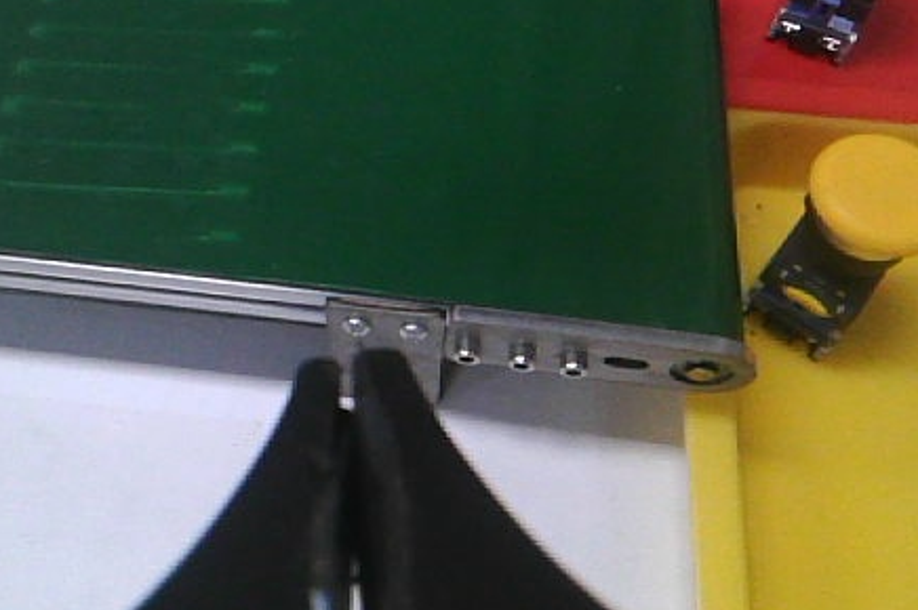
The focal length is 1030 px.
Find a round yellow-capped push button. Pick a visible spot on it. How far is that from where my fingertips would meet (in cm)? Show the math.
Where the fingertips would meet: at (369, 438), depth ≈ 11.7 cm
Round yellow-capped push button: at (885, 200), depth ≈ 28.3 cm
Ahead = object depth - fingertip depth = 28.3 - 11.7 = 16.6 cm
Right of the fingertips ≈ 14.4 cm
Down from the fingertips ≈ -1.9 cm
Total distance = sqrt(ahead^2 + right^2 + down^2) = sqrt(16.6^2 + 14.4^2 + (-1.9)^2) = 22.1 cm
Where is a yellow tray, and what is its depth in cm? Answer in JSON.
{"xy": [857, 478], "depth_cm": 31.9}
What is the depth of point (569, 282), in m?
0.280
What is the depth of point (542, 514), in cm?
31.8
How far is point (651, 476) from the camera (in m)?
0.323
